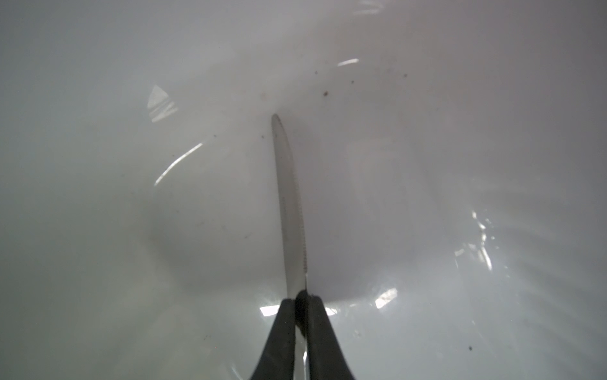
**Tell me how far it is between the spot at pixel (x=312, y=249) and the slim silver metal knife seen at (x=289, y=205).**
0.8 inches

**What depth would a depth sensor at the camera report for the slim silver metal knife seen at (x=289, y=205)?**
3.6 inches

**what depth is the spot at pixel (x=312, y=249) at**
3.8 inches

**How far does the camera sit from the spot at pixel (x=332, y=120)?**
3.3 inches

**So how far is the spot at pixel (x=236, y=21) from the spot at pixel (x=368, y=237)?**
3.7 inches

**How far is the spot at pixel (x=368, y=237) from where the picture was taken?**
3.7 inches

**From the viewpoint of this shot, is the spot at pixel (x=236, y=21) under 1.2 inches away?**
no

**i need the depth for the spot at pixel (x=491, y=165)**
3.4 inches

